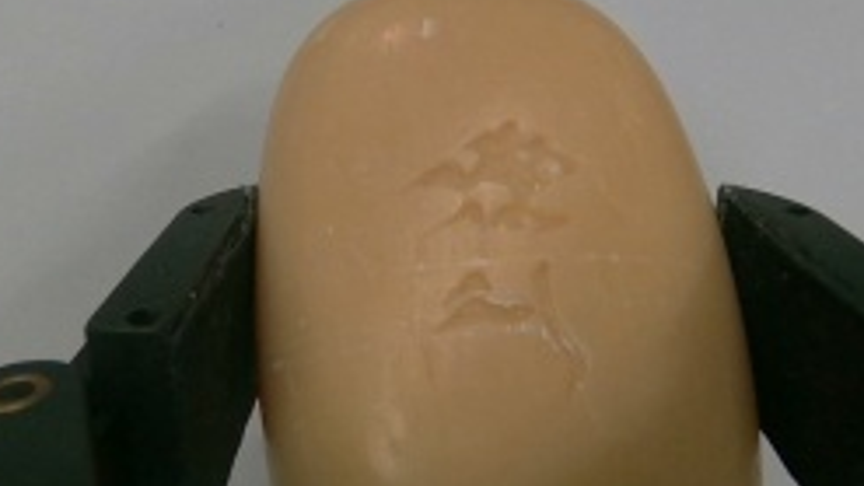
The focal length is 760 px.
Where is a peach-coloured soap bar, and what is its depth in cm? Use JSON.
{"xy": [508, 396], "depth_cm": 7.4}
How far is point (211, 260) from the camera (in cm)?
8.0
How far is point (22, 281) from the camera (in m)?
0.153
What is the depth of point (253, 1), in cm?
18.4
